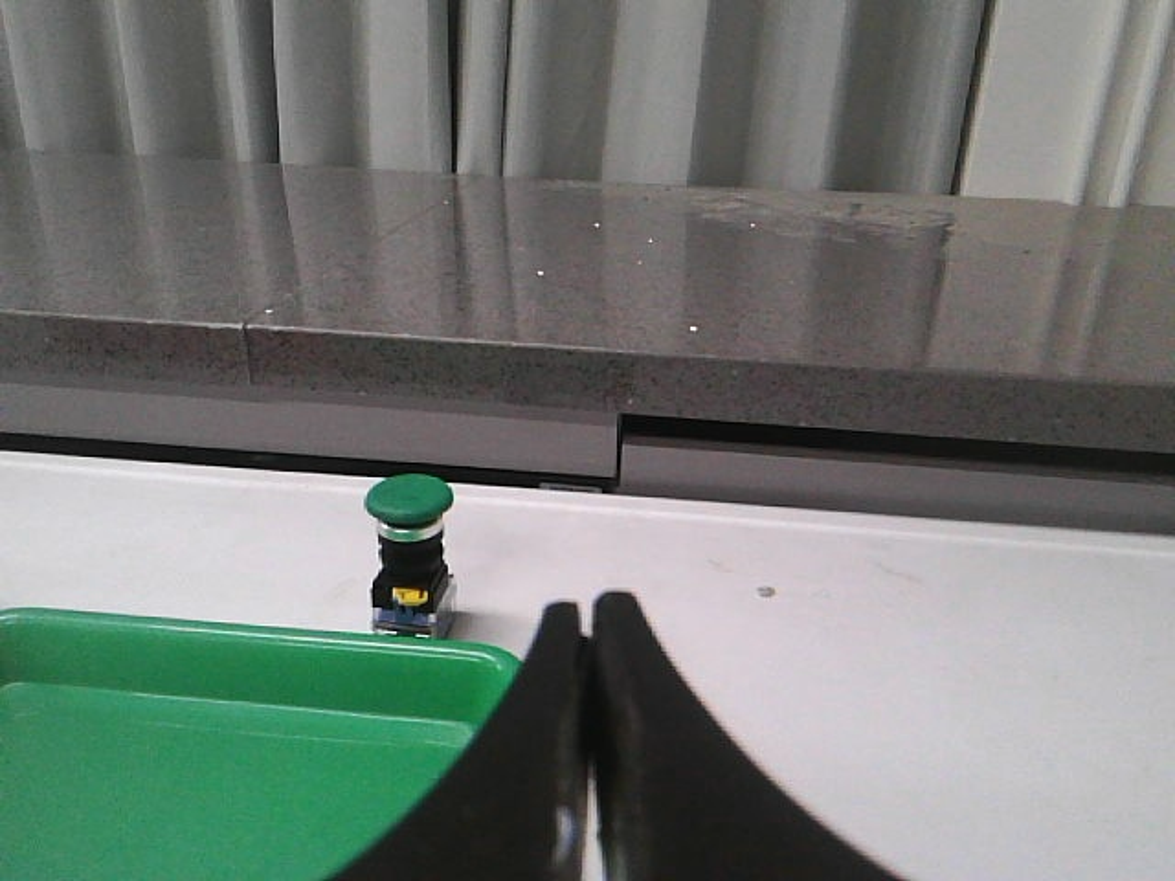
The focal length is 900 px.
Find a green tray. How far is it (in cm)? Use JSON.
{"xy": [173, 747], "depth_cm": 35.9}
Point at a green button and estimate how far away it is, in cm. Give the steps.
Location: (406, 500)
Edge pixels: (366, 500), (452, 500)
Apparent span = 452 − 366 = 86 px
Physical span ≈ 3.7 cm
Distance = focal length × physical span / apparent span = 900 × 3.7 / 86 = 38.7 cm
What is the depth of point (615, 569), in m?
0.487
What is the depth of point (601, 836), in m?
0.094
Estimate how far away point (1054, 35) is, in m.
0.929
